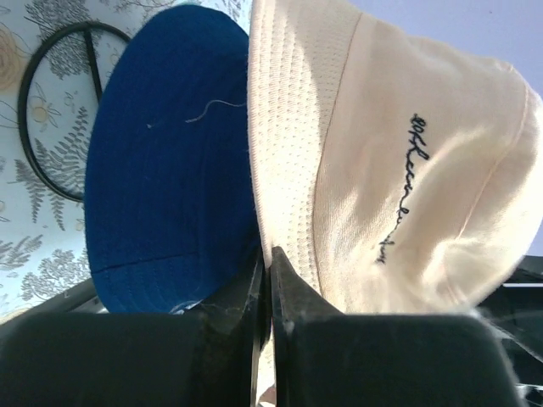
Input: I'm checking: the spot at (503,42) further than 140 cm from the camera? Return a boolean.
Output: false
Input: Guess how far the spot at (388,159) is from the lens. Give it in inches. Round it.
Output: 7
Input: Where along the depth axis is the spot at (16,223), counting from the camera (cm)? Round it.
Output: 23
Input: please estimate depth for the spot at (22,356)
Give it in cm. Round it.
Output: 3
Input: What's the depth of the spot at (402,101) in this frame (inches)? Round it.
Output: 7
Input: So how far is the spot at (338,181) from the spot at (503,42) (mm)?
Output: 713
